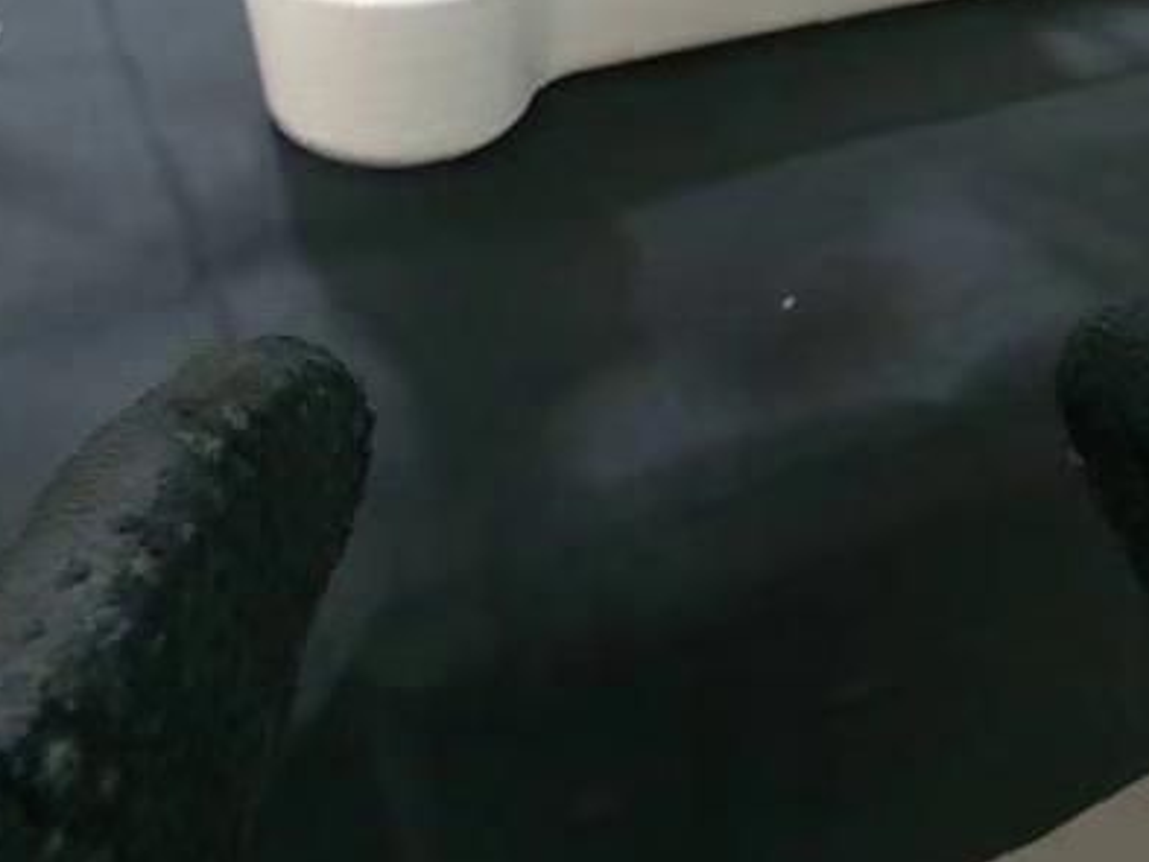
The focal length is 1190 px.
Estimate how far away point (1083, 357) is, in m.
0.10
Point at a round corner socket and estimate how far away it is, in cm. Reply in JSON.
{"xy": [384, 83], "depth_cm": 20.7}
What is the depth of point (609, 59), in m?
0.24
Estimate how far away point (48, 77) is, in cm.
23.6
